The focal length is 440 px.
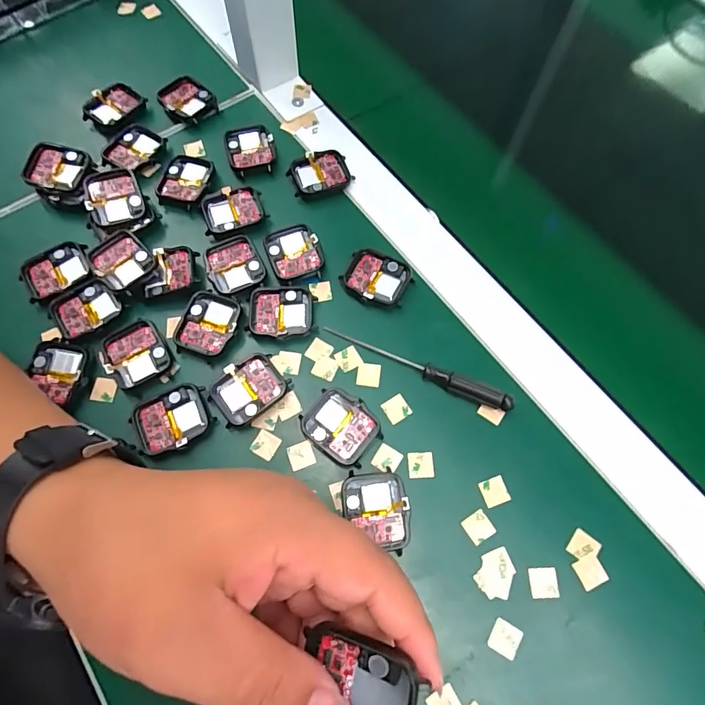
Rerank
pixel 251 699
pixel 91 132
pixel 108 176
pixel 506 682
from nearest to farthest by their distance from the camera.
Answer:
pixel 251 699 → pixel 506 682 → pixel 108 176 → pixel 91 132

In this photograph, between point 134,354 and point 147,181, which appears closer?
point 134,354

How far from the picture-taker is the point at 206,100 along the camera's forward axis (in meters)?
0.372

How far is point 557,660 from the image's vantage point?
0.238m

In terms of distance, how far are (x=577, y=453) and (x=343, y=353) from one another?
0.164m

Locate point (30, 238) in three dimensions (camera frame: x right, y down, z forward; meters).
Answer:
(-0.254, -0.090, 0.344)

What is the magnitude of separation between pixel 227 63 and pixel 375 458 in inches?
15.14

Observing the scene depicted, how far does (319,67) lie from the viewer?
1.649 ft

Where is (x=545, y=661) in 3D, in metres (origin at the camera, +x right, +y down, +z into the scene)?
(0.105, 0.168, 0.238)

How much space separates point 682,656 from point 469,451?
0.155 m

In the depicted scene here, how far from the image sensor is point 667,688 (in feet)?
0.771

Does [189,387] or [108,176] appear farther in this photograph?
[108,176]

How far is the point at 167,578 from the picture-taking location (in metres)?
0.140

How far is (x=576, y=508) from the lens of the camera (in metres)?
0.265

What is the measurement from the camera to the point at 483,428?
0.932 ft

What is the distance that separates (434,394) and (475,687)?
0.162 metres

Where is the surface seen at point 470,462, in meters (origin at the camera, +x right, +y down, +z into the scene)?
(0.074, 0.069, 0.276)

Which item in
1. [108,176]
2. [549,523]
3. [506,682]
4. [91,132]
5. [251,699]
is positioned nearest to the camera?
[251,699]

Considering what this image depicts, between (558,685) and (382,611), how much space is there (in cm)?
15.6

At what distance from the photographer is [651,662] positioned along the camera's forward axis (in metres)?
0.240

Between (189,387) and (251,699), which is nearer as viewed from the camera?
(251,699)

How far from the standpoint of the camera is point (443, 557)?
256 mm

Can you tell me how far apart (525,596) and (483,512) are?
0.049m
